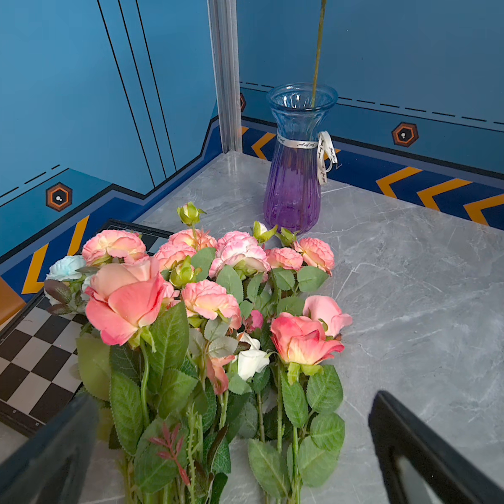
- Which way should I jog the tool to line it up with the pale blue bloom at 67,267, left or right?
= left
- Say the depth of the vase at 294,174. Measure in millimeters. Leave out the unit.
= 457
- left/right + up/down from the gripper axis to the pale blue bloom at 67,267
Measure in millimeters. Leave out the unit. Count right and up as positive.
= [-224, -105]
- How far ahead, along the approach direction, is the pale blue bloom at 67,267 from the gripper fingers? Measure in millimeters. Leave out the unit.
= 264
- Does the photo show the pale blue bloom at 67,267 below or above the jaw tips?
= above
